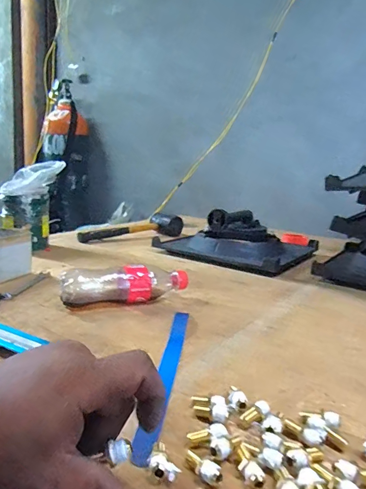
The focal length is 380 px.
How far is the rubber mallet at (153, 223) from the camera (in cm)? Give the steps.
Opposite edges: (78, 232), (184, 224)
Real span ≈ 29.5 cm
Apparent span = √((184 − 78)² + (232 − 224)²) = 106 px
Depth = focal length × real span ÷ apparent span = 380 × 29.5 ÷ 106 = 105.8 cm
